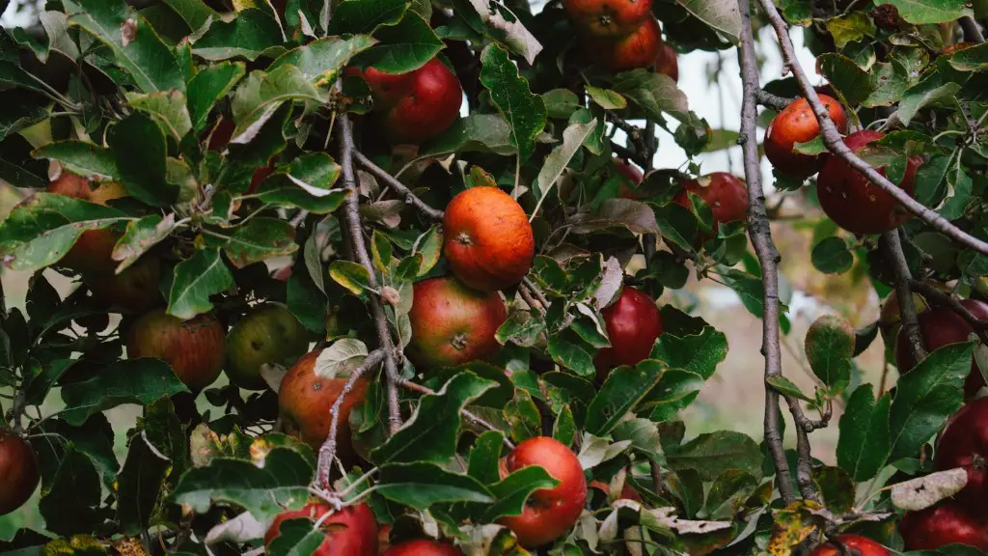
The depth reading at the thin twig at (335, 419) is 88 centimetres.
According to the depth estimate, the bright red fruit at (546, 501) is 89 centimetres from the camera.
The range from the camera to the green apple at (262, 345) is 113 centimetres.
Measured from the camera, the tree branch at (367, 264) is 98 centimetres away.
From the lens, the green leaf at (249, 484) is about 82 centimetres away.
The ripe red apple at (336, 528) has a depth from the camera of 84 centimetres.
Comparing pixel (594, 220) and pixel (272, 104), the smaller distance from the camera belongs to pixel (272, 104).
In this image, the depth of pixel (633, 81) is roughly 122 centimetres.
